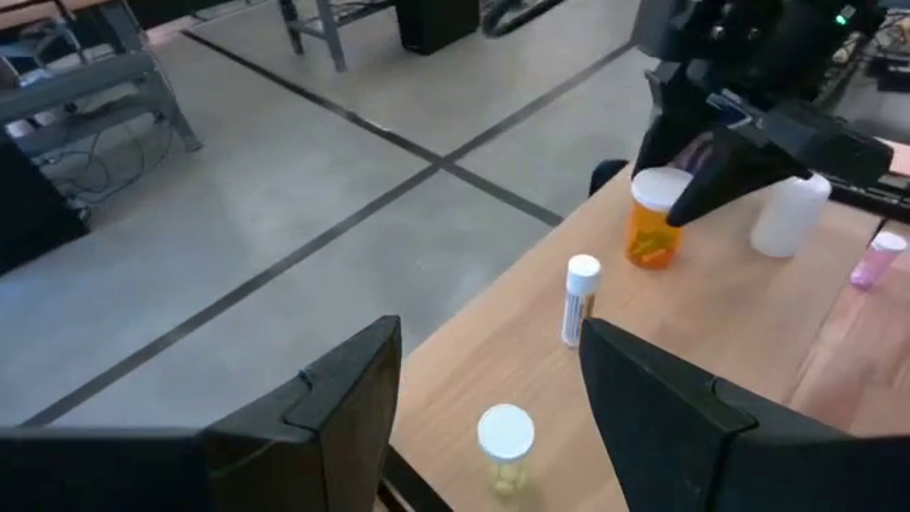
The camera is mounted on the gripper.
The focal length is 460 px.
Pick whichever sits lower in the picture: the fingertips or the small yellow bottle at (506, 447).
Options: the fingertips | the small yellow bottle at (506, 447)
the small yellow bottle at (506, 447)
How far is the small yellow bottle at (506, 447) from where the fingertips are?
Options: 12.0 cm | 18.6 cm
12.0 cm
